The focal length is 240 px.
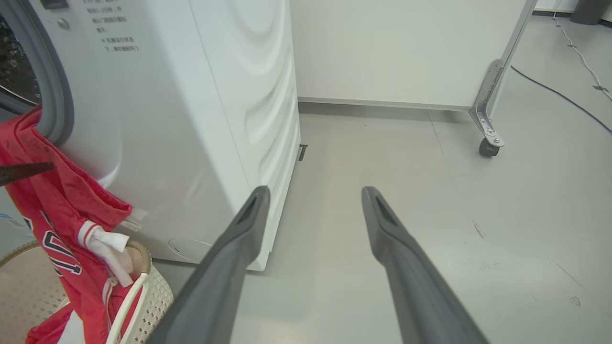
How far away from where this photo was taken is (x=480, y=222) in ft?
1.815

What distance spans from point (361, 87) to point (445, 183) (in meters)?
0.413

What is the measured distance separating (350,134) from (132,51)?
74.3 cm

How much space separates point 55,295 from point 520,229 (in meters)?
1.013

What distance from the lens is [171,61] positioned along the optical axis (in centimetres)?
18.8

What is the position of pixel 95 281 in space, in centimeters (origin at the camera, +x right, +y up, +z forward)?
(-33.2, -14.9, 36.6)

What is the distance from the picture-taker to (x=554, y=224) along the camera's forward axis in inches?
20.86

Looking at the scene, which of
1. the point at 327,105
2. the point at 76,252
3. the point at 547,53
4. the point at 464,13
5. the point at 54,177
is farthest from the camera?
the point at 547,53

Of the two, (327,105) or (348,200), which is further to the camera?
(327,105)

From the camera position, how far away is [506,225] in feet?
1.780

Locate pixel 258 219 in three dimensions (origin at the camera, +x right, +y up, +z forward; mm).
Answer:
(-18, -12, 92)

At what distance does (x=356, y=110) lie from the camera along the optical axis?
0.974 meters

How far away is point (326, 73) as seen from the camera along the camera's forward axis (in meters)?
0.788

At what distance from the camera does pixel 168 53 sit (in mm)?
183

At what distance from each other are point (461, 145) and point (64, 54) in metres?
0.926

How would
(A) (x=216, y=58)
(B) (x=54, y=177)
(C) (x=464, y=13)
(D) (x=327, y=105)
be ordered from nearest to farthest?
(A) (x=216, y=58), (B) (x=54, y=177), (C) (x=464, y=13), (D) (x=327, y=105)

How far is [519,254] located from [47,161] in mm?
851

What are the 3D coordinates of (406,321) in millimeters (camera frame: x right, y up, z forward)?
(28, -37, 63)

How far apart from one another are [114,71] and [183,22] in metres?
0.071

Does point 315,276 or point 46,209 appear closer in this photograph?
point 46,209

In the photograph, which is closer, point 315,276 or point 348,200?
point 315,276

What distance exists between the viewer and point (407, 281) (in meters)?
0.068

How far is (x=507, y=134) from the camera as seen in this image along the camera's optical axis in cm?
79.3
